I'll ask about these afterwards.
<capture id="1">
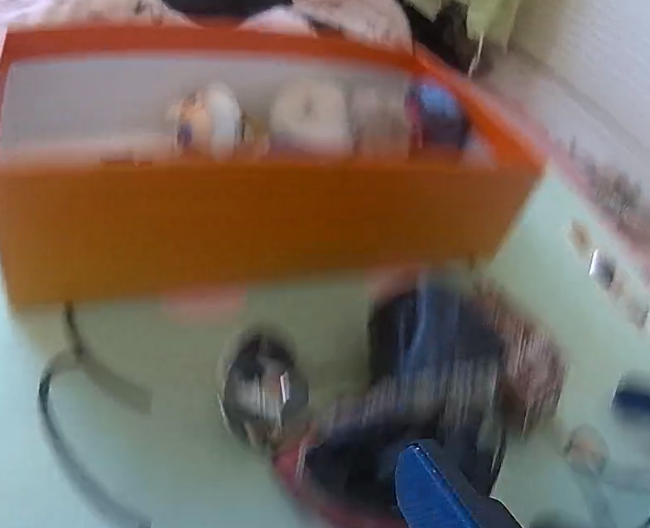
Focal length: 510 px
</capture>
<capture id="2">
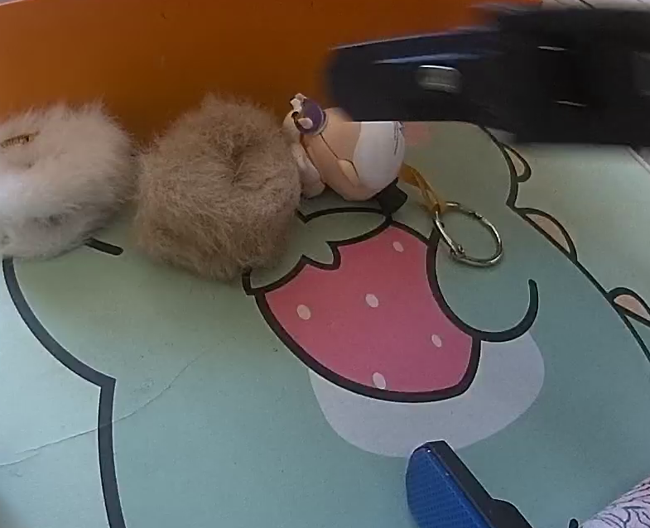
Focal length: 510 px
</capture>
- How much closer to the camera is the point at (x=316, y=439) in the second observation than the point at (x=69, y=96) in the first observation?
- 4.2 inches.
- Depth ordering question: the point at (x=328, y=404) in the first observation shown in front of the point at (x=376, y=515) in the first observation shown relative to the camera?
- No.
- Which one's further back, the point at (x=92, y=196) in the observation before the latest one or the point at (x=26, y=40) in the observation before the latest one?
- The point at (x=26, y=40) in the observation before the latest one.
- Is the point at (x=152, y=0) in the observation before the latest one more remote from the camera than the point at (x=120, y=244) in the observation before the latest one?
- Yes.
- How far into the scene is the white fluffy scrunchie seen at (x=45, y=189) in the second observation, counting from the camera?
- Approximately 4.8 inches.
